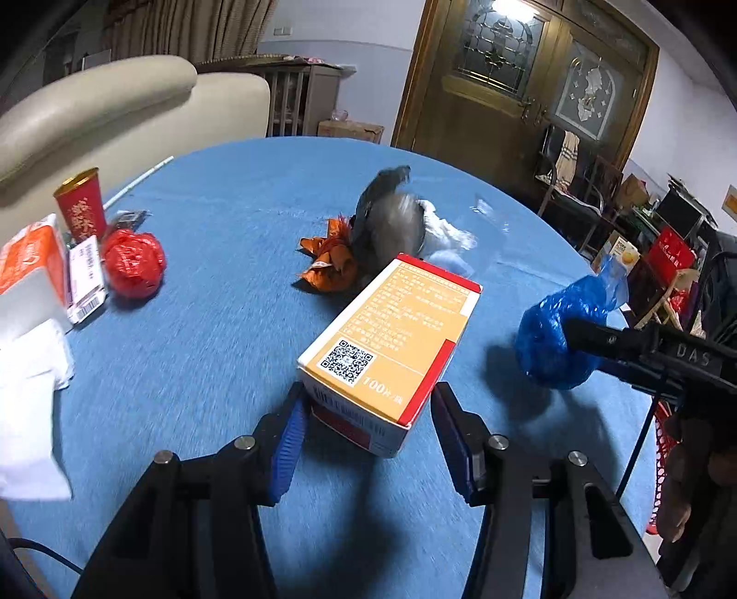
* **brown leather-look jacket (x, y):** no brown leather-look jacket in this image
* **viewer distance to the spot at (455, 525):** 12 cm
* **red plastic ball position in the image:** (134, 263)
